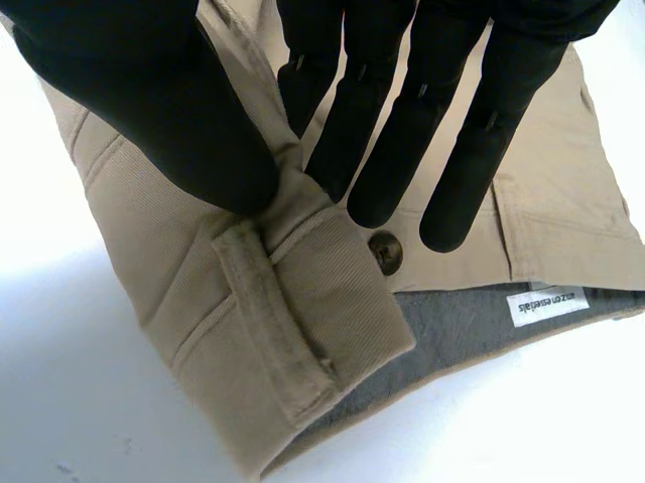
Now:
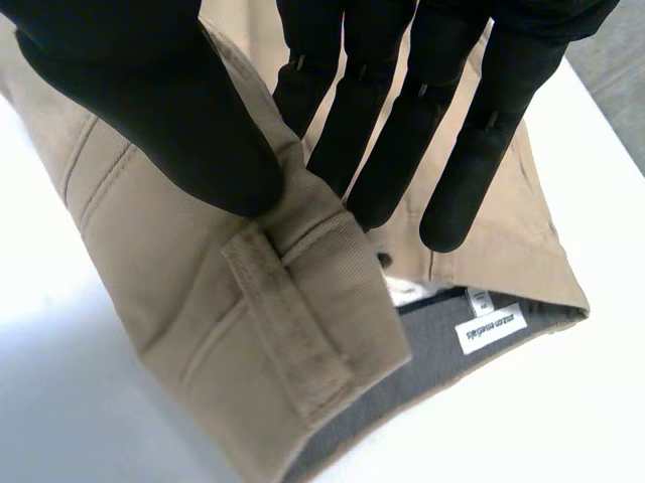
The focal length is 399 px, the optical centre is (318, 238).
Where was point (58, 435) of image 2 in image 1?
[121, 348]
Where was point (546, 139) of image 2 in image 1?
[618, 93]
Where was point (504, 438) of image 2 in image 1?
[557, 394]
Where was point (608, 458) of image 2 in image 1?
out of view
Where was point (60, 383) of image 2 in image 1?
[122, 302]
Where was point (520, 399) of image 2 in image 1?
[576, 359]
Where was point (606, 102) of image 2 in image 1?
out of view
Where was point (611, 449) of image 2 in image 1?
out of view
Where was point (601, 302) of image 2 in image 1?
out of view
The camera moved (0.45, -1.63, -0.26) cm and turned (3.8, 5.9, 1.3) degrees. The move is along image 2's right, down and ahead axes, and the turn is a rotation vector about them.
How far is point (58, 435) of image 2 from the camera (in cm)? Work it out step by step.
Match in image 1: (121, 348)
Lens distortion: small
Corrected for the turn = (121, 348) rotated by (-3.8, -5.9, -1.3) degrees = (65, 390)
Disparity in y = 390 - 435 = -45 px
Pixels from centre = 390 - 238 = 152 px
Depth = (focal length · move down - pixels from centre · move ahead) / disparity = (399 · (-1.63) - 152 · (-0.26)) / (-45) = (-650.37 - (-39.52)) / (-45) = -610.85 / (-45) = 13.6 cm
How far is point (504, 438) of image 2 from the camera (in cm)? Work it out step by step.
Match in image 1: (557, 394)
Lens distortion: small
Corrected for the turn = (557, 394) rotated by (-3.8, -5.9, -1.3) degrees = (513, 411)
Disparity in y = 411 - 438 = -27 px
Pixels from centre = 411 - 238 = 173 px
Depth = (focal length · move down - pixels from centre · move ahead) / disparity = (399 · (-1.63) - 173 · (-0.26)) / (-27) = (-650.37 - (-44.98)) / (-27) = -605.39 / (-27) = 22.4 cm
